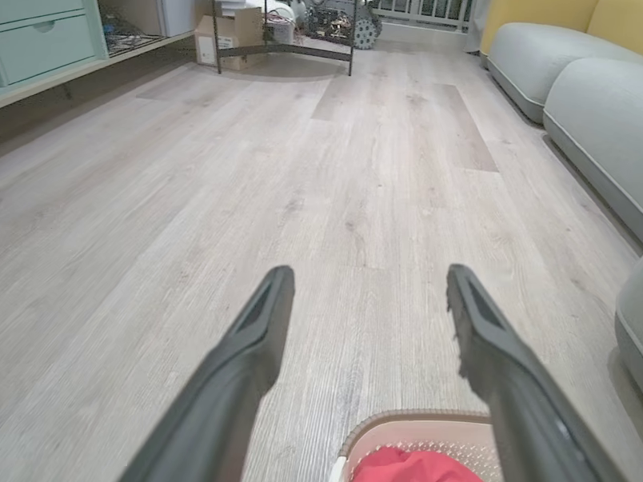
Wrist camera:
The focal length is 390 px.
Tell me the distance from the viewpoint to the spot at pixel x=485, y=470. 0.45 m
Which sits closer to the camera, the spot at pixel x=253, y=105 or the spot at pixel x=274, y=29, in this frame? the spot at pixel x=253, y=105
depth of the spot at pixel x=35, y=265 0.87 m
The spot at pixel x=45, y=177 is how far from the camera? 1.16 m
